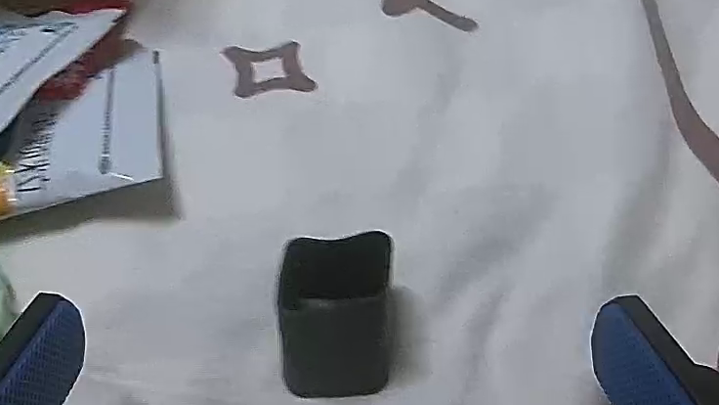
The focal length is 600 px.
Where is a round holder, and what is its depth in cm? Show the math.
Pixel: (333, 286)
Edges: (277, 314), (388, 314)
Apparent size = 388 - 277 = 111 px
Real size ≈ 2.2 cm
Distance = focal length × real size / apparent size = 600 × 2.2 / 111 = 11.9 cm
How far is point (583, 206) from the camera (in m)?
0.15
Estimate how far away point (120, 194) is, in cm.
16.2
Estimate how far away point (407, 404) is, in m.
0.12
